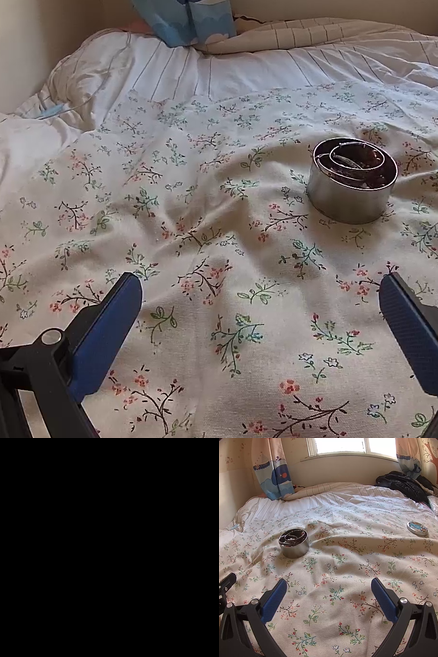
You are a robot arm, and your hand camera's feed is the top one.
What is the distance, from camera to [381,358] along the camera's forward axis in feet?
0.557

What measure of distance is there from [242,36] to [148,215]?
786mm

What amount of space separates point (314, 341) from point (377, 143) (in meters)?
0.295

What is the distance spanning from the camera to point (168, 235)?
344 mm

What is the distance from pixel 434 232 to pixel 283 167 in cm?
19.9

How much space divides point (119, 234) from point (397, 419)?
0.304m

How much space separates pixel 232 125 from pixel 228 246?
10.82 inches

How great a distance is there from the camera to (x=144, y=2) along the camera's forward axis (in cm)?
75.6

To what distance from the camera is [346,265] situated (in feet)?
0.826

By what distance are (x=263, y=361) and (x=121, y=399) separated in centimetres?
11.5

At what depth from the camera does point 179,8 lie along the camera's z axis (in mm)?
782

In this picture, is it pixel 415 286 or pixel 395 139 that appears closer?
pixel 415 286

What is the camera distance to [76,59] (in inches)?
26.93

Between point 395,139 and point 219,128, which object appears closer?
point 395,139

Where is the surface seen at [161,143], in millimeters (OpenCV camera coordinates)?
(-91, -114, 437)

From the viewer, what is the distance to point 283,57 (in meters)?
0.746

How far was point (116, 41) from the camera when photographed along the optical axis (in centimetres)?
72.6

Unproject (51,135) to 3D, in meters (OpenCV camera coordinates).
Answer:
(-0.302, -0.137, 0.446)

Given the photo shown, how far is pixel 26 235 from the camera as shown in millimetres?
290

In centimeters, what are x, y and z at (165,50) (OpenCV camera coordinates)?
(-17.5, -49.9, 77.7)

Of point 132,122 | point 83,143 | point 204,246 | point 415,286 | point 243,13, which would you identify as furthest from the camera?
point 243,13

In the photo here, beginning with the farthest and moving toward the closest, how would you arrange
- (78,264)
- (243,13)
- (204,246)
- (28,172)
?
1. (243,13)
2. (28,172)
3. (204,246)
4. (78,264)
